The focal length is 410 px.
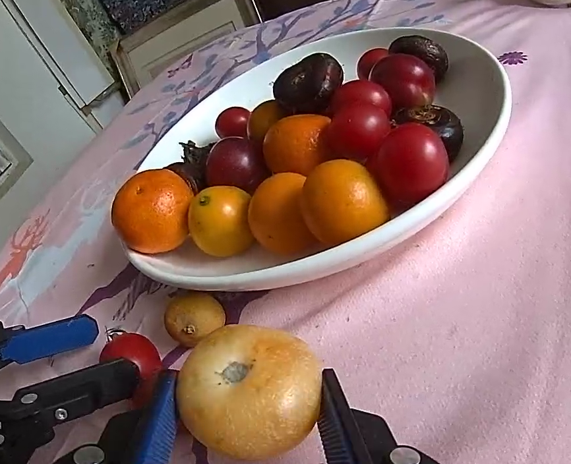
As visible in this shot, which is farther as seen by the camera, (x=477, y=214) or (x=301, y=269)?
(x=477, y=214)

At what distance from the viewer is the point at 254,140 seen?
243 millimetres

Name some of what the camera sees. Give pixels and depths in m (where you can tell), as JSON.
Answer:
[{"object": "big red tomato", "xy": [131, 353], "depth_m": 0.167}, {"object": "white bowl", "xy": [477, 139]}, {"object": "brown kiwi", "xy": [195, 318], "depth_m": 0.177}, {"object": "yellow fruit", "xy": [250, 401], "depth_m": 0.100}]

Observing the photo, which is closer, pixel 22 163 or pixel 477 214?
pixel 477 214

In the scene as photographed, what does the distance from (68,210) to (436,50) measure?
1.279 feet

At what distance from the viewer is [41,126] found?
49.31 inches

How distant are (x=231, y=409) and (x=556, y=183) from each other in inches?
6.87

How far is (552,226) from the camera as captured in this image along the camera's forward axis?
0.490ft

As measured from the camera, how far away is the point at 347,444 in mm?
80

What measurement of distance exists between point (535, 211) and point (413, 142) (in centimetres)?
7.1

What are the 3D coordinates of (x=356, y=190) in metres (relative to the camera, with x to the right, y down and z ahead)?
(0.027, -0.016, 0.151)

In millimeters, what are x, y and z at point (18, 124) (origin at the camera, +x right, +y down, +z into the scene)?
(-923, -411, 1177)

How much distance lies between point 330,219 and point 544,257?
0.299 ft

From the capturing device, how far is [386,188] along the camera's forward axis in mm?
153

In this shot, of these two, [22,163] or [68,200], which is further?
[22,163]

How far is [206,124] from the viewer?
1.081ft

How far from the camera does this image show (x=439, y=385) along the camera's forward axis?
0.417 ft

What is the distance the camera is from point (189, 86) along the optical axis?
555 millimetres
